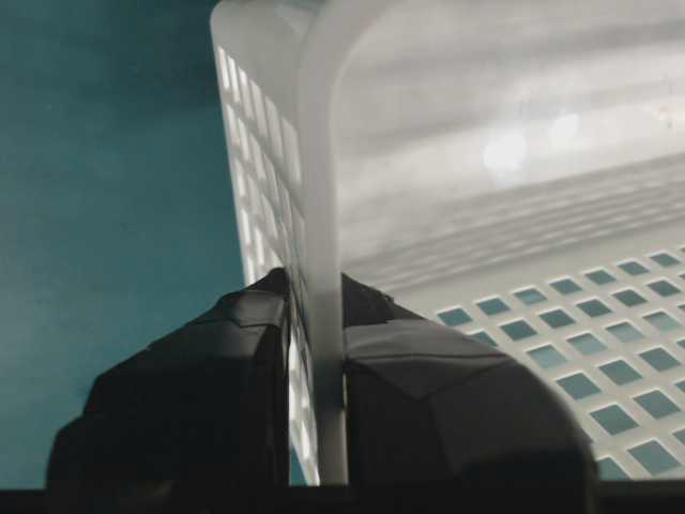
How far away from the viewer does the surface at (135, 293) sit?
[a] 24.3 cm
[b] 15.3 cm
a
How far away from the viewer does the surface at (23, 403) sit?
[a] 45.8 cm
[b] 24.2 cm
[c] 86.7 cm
b
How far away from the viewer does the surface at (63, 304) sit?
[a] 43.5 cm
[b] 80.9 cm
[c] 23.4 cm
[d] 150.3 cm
c
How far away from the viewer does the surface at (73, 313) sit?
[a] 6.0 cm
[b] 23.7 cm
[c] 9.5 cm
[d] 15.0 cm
b
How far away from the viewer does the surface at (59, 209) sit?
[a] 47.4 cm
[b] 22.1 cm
b
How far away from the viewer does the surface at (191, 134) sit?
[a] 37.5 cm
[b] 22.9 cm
b
